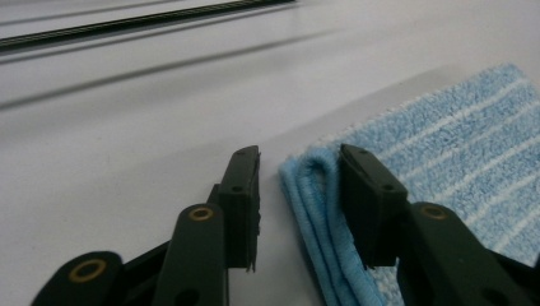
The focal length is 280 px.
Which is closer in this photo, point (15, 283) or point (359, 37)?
point (15, 283)

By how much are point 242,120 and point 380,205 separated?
0.076 m

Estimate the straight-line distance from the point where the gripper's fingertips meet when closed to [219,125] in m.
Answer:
0.039

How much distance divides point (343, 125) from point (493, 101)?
65 mm

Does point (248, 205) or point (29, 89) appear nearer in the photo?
point (248, 205)

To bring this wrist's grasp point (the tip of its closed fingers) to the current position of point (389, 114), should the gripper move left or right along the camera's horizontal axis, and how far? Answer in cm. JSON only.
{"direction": "right", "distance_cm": 3.6}

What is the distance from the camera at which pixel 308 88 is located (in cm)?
14.3

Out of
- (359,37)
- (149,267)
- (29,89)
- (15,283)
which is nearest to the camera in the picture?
(149,267)

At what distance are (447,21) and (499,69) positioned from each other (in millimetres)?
86

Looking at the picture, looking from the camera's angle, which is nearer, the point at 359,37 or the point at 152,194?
the point at 152,194

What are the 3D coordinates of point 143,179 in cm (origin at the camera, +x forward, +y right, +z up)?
(10.7, -4.9, -1.0)

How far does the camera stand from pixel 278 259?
4.28 inches

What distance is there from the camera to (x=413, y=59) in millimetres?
172

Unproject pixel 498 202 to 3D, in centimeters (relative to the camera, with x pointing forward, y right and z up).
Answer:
(10.1, 8.4, -1.8)

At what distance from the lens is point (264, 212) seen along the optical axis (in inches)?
4.49

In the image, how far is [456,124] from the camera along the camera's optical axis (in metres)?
0.110

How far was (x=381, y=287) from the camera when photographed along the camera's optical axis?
84 millimetres

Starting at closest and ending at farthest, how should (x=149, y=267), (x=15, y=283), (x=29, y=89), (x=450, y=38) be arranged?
(x=149, y=267) < (x=15, y=283) < (x=29, y=89) < (x=450, y=38)

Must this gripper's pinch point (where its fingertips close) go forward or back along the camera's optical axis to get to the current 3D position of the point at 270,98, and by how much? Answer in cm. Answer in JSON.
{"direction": "forward", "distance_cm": 2.2}

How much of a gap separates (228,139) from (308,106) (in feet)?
0.147

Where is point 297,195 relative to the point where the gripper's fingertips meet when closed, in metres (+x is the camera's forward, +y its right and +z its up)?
(-0.004, 0.001, -0.009)

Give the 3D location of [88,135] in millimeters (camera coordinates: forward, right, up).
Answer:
(108, -72, 7)

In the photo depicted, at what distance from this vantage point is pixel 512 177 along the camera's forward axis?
107 millimetres

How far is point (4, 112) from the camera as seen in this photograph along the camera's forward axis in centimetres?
10.3

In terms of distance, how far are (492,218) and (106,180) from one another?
0.467 feet

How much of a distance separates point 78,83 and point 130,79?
2.0 cm

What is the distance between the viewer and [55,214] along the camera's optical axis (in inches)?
3.77
